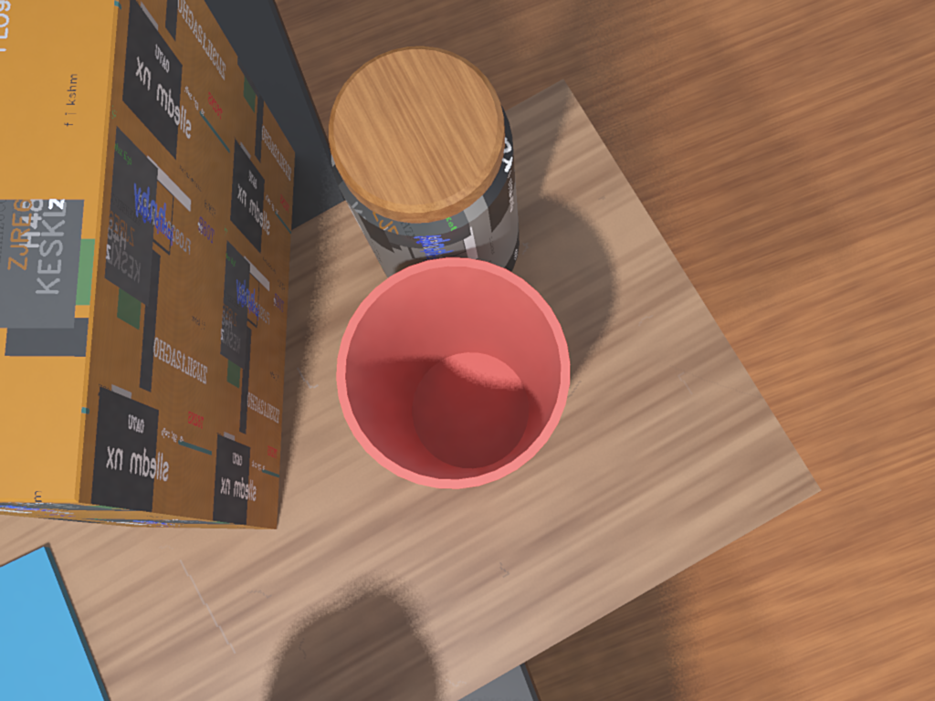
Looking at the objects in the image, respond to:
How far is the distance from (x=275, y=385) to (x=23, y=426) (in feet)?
0.658

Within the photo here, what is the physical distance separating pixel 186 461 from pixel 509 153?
0.473 ft

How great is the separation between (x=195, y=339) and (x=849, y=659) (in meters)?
0.929

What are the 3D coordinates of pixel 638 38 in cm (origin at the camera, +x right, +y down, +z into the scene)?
(18.6, -33.9, 124.8)

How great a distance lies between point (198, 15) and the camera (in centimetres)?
36.9

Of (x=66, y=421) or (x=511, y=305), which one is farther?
(x=511, y=305)

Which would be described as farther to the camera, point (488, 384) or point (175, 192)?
point (488, 384)

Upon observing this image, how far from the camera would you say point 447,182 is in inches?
14.21

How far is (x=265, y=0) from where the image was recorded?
528mm

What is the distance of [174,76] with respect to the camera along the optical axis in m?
0.345

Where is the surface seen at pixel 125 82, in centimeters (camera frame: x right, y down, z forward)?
(-9.1, -7.1, 30.5)

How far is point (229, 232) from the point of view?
1.335ft

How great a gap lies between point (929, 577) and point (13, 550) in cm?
91.9

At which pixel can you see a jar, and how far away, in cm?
(426,160), 36.3 cm

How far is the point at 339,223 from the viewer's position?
50.6 centimetres

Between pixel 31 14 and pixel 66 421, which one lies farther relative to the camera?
pixel 31 14

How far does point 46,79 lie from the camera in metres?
0.296

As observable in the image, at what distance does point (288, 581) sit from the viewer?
0.479 m
